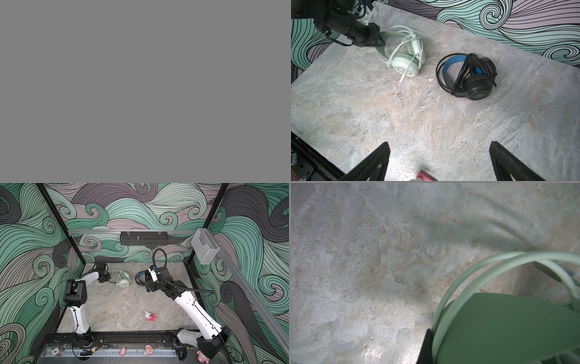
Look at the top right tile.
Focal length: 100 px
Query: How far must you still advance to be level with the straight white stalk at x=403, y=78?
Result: Approximately 30.2cm
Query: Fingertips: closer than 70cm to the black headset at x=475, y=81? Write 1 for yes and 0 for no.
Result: 1
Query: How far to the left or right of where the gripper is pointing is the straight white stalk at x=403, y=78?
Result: 13.4cm left
